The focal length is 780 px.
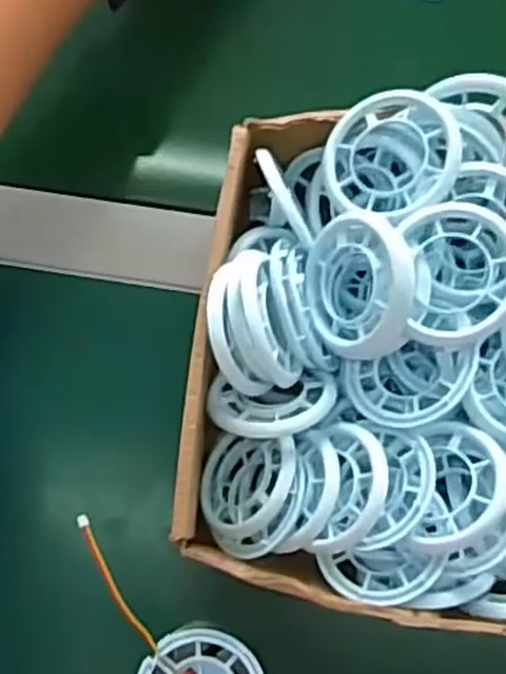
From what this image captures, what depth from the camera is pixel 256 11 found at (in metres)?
0.520

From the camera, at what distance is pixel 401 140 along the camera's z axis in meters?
0.349

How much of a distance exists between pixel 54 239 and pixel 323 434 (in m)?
0.272

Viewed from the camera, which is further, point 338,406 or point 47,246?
point 47,246

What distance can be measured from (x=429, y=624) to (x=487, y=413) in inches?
3.49

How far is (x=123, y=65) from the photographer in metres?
0.492

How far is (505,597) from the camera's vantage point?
319 millimetres

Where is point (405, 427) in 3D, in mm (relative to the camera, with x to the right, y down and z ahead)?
(63, 38, 328)

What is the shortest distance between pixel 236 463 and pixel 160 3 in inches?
11.67

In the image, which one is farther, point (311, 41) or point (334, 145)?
point (311, 41)

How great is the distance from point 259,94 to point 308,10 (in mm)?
60

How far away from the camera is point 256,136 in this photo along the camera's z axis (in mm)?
354

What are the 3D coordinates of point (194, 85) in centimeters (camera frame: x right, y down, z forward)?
(-3.8, -15.7, 51.2)

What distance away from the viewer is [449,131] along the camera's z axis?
337 mm

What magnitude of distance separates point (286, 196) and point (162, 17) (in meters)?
0.214

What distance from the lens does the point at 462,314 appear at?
0.326 m

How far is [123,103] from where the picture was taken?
0.492 m

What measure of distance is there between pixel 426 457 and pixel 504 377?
0.167 feet

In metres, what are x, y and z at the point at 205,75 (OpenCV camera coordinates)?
(-0.031, -0.164, 0.515)

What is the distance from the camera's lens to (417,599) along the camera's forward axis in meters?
0.310

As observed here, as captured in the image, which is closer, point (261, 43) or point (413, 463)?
point (413, 463)
